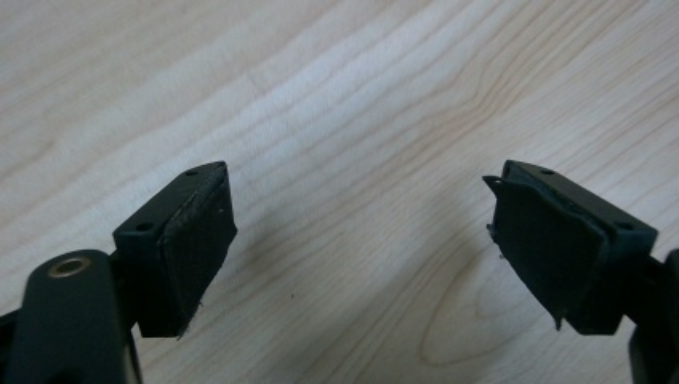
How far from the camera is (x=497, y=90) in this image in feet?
0.402

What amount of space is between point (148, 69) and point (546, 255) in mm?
140

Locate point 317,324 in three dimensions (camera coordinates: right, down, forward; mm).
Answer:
(-7, 40, 105)

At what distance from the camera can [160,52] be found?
0.420ft

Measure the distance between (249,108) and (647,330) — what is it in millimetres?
119

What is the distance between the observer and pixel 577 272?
2.80 inches

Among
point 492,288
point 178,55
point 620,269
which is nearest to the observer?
point 620,269

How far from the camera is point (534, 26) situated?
12.8cm

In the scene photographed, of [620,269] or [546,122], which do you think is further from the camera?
[546,122]

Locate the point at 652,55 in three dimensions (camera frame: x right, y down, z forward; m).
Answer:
(0.113, -0.050, 0.125)

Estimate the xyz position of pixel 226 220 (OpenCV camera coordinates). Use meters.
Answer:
(-0.031, 0.008, 0.096)

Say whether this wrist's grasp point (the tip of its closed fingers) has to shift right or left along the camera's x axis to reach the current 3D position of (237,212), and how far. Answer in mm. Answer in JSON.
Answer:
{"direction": "left", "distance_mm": 38}

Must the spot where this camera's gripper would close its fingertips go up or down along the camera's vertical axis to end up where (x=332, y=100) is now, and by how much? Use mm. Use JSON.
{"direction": "up", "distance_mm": 28}

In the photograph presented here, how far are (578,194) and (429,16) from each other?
0.286ft

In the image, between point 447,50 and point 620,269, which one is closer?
point 620,269

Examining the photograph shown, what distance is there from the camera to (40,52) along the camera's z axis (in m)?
0.129

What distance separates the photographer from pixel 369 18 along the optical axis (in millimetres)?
130

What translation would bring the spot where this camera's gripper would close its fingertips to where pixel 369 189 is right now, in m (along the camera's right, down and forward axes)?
(0.005, 0.004, 0.007)

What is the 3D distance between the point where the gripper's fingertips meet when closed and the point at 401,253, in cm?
2.8

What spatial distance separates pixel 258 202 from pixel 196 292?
0.041m

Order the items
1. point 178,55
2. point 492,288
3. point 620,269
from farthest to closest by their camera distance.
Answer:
1. point 178,55
2. point 492,288
3. point 620,269

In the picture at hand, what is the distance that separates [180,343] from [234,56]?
9.9cm

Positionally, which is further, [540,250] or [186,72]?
[186,72]

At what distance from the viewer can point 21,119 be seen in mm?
123

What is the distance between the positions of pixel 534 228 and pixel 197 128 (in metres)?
0.108

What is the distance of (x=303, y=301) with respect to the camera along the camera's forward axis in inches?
4.21

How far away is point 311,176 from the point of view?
0.116 metres
